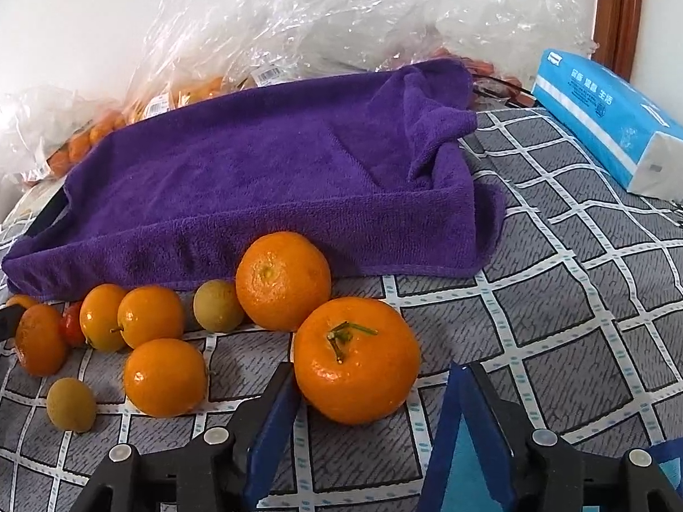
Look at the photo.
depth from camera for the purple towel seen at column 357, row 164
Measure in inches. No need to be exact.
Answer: About 8 inches.
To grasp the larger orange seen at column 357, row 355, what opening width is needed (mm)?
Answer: About 40 millimeters.
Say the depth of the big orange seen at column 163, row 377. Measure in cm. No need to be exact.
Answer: About 10 centimeters.
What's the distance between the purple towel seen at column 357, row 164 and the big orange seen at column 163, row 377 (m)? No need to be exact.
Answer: About 0.16 meters.
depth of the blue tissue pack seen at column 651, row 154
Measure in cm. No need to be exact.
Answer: About 16 centimeters.
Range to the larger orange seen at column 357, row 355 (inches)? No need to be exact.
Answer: About 4 inches.
